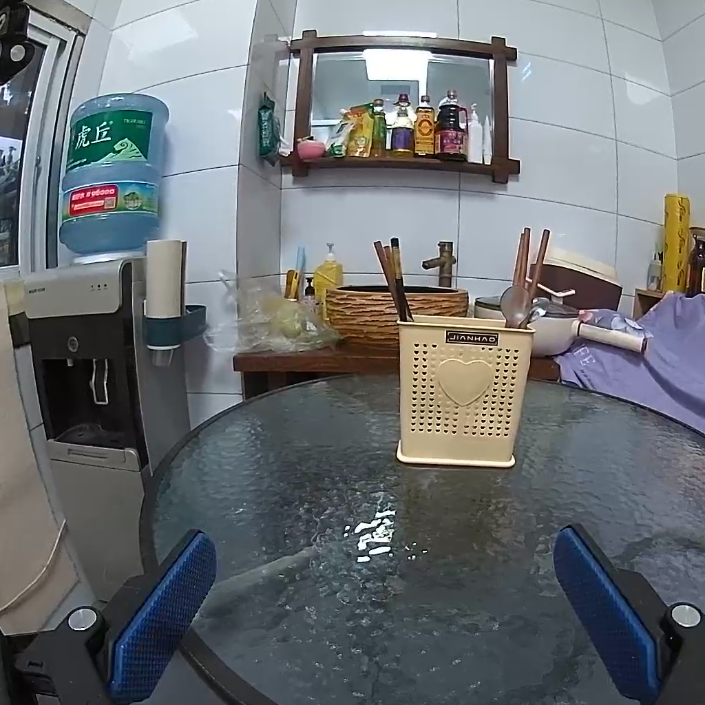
I'd like to know the width of the beige utensil holder. (Unit: m)
Answer:
0.132
depth of the beige utensil holder
(Unit: m)
Answer:
0.429
